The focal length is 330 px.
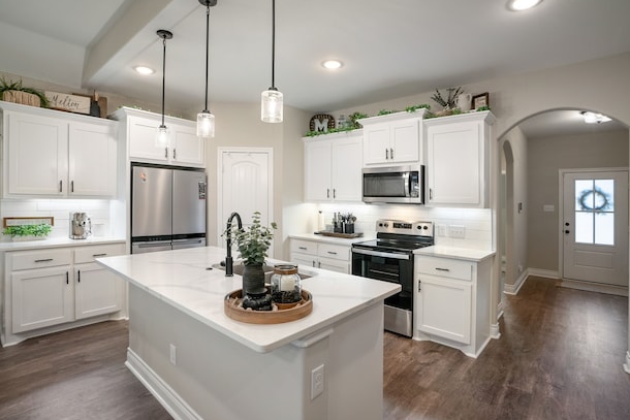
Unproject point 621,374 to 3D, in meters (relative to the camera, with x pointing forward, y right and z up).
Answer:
(2.69, 2.47, -1.33)

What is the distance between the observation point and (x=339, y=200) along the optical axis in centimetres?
436

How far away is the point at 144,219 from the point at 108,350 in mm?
1387

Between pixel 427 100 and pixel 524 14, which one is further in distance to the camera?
pixel 427 100

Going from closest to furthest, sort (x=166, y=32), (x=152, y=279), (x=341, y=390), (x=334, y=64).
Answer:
(x=341, y=390), (x=152, y=279), (x=166, y=32), (x=334, y=64)

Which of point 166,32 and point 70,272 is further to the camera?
point 70,272

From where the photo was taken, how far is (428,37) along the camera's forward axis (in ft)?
8.47

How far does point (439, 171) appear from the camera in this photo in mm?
3456

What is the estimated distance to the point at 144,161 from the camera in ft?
12.5

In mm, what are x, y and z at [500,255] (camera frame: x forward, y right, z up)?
(3613, 2004, -492)

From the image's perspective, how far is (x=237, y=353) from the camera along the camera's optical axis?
169 centimetres

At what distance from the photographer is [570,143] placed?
18.9 ft

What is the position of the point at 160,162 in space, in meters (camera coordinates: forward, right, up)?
(3.96, -1.83, 0.56)

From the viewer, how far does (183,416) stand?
6.73 ft

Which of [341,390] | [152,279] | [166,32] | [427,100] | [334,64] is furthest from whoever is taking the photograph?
[427,100]

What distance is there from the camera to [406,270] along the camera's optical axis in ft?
11.0

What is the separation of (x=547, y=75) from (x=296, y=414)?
11.5 ft

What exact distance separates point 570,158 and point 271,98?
6111 mm

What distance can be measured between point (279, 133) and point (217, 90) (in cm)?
93

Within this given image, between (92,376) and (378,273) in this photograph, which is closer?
(92,376)

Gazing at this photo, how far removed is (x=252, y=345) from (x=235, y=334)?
0.11m

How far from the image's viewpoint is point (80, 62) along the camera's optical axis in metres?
3.51

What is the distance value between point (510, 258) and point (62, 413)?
5.49 m
